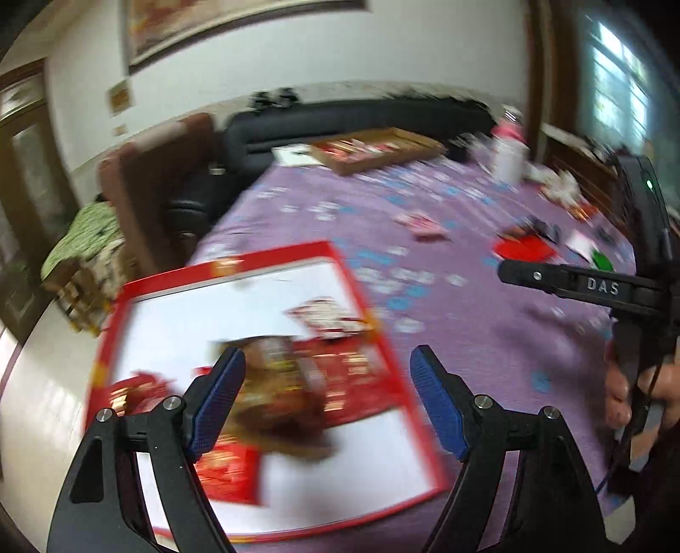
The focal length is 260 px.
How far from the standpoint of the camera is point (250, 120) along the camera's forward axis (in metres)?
1.368

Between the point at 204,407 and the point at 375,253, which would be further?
the point at 375,253

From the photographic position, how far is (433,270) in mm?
287

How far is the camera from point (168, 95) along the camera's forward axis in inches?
53.78

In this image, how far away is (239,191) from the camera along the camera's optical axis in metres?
1.410

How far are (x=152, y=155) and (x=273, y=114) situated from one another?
30.12 inches

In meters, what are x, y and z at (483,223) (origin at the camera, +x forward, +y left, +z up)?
(0.354, -0.246, 0.086)

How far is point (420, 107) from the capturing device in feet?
4.158

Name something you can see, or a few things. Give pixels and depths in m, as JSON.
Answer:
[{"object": "red-rimmed box", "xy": [213, 272], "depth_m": 0.273}]

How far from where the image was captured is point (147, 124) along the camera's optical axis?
1.508m

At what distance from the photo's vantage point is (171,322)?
0.239 meters

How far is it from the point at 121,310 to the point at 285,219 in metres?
0.269

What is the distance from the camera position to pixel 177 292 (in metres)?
0.272

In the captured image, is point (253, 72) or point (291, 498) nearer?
point (291, 498)

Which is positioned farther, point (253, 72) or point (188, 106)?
point (188, 106)

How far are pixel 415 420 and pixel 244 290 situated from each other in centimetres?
20.9

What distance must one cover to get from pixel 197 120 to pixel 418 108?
4.549ft

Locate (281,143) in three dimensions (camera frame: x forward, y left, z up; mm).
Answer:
(1400, 269, 801)
